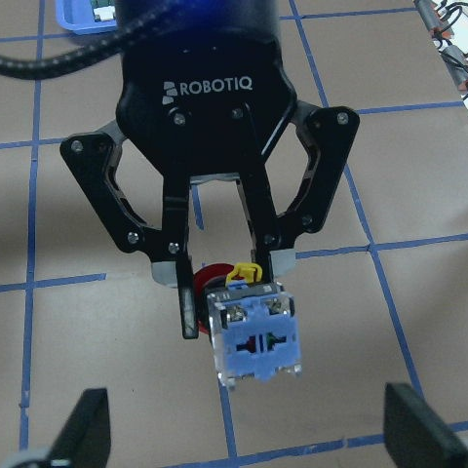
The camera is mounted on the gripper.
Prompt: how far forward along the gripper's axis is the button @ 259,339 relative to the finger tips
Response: 2.0 centimetres

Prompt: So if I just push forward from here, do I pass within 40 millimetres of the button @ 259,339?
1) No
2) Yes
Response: 2)

